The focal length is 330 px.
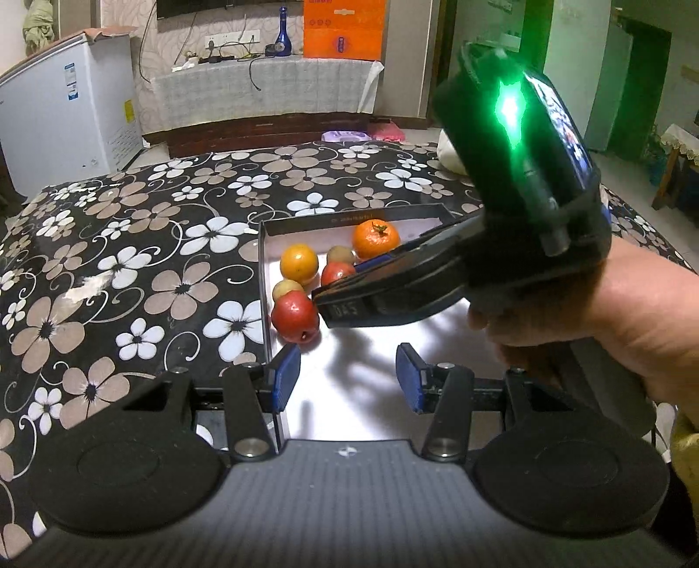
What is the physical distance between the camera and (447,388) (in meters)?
0.087

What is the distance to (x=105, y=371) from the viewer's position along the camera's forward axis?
0.193m

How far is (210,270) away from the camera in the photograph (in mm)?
285

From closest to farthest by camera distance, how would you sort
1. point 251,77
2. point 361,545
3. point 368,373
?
1. point 361,545
2. point 368,373
3. point 251,77

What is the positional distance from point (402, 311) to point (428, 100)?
2.350 meters

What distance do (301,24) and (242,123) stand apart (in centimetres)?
73.2

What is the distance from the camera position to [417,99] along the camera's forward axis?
6.643 ft

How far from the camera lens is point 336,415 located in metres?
0.190

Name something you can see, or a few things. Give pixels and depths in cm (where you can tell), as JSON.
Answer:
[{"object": "white freezer", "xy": [65, 122]}, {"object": "red fruit", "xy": [294, 315], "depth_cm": 21.1}, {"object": "tray", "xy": [265, 273]}]

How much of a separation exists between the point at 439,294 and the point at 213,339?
180 mm

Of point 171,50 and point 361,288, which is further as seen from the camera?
point 171,50

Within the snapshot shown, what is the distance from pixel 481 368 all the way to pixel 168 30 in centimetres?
230.4

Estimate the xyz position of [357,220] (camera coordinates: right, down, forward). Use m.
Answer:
(0.008, -0.049, 0.294)

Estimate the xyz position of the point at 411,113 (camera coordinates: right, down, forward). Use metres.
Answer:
(0.441, -1.142, 2.092)

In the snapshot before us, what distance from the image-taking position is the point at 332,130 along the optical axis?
1.688 m

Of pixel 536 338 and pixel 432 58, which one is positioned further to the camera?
pixel 432 58

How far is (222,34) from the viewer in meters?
1.493

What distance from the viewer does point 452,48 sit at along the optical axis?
278.6 centimetres
